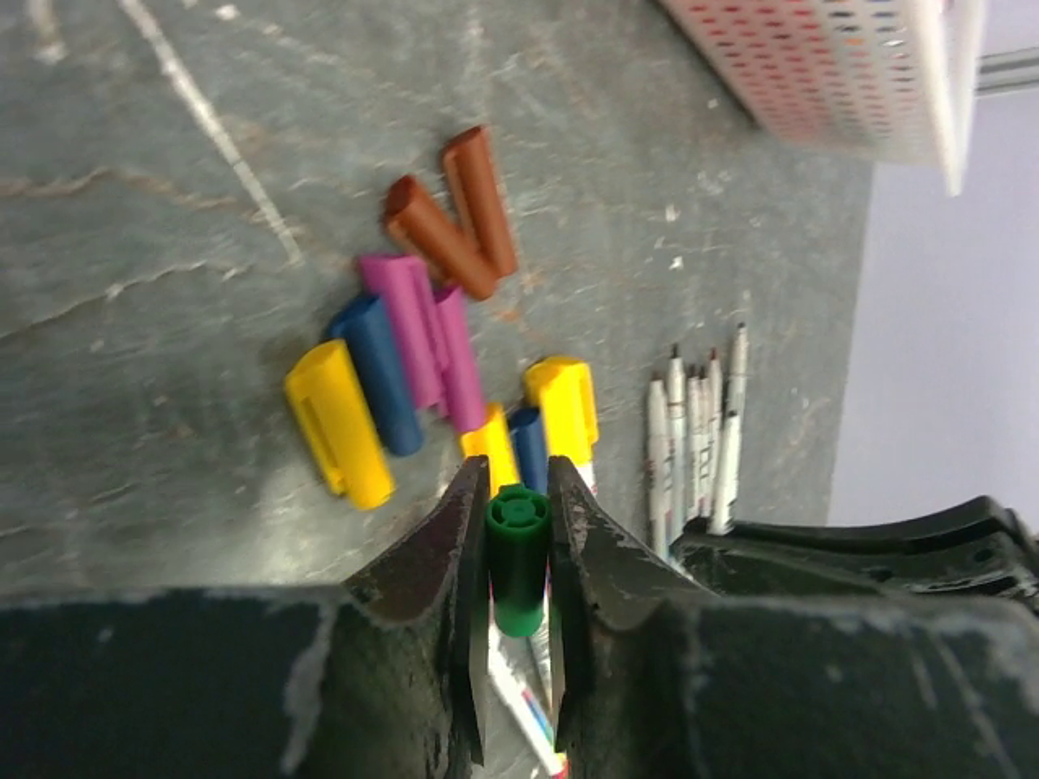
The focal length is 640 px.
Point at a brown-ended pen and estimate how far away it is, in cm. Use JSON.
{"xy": [416, 223], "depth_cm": 15.7}
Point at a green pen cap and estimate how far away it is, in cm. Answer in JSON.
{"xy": [517, 515], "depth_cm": 11.3}
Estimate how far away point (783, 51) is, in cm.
25.9
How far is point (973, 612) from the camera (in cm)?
3.4
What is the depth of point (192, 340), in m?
0.12
